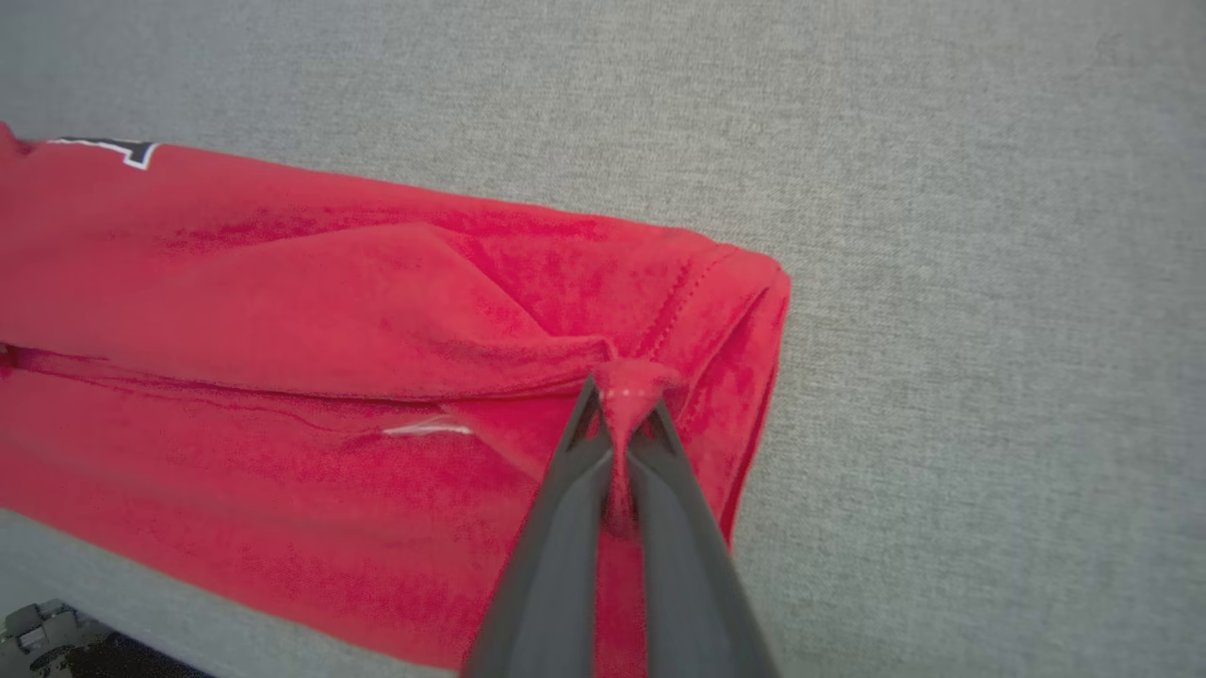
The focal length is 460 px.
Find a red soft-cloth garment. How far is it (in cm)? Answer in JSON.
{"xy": [307, 342], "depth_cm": 14.3}
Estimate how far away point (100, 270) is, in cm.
16.5
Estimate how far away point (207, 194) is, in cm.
16.6
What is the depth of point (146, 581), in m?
0.15
